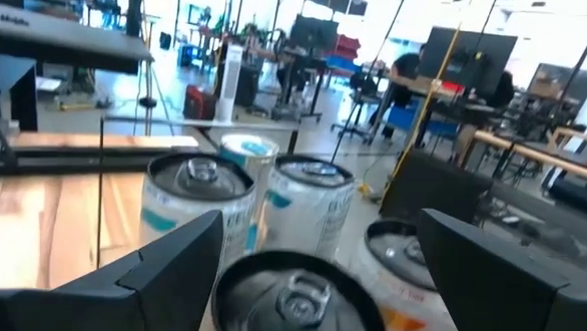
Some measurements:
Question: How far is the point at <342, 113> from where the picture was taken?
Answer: Around 530.0 centimetres.

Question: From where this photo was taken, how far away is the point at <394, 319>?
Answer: Around 13.3 centimetres.

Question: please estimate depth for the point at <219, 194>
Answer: Around 16.1 centimetres.

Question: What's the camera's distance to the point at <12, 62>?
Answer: Around 94.3 centimetres.

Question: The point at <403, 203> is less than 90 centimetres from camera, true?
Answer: No.

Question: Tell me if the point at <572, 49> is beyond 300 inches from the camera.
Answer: No.

